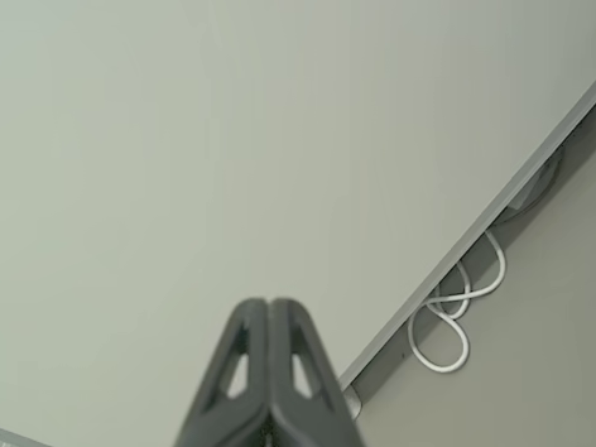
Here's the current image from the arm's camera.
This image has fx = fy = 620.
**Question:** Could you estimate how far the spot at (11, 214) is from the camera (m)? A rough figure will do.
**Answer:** 0.73 meters

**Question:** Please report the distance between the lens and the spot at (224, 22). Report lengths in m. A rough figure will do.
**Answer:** 0.66 meters

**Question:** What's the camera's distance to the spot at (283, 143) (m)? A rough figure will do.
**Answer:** 0.73 meters

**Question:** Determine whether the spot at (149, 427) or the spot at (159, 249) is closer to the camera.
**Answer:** the spot at (159, 249)

